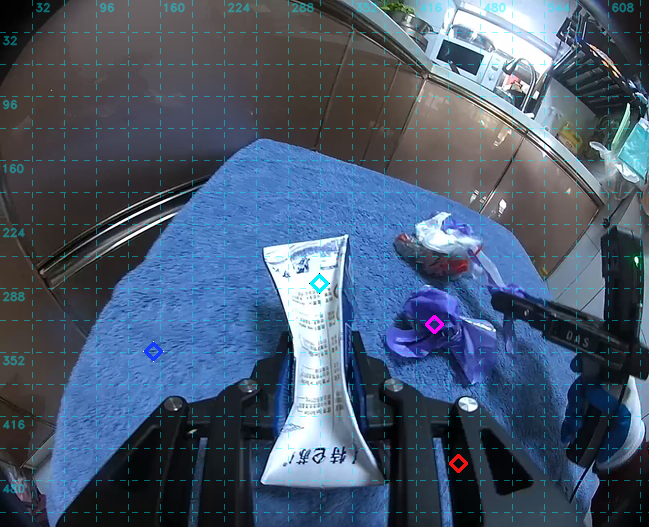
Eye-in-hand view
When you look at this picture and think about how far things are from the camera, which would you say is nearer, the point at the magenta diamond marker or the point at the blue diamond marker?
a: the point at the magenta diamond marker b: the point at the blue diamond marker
b
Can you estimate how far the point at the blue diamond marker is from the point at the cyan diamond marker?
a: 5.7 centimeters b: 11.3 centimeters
b
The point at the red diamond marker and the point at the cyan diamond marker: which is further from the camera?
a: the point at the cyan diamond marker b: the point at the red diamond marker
a
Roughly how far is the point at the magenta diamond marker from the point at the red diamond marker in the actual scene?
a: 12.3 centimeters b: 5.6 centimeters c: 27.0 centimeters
a
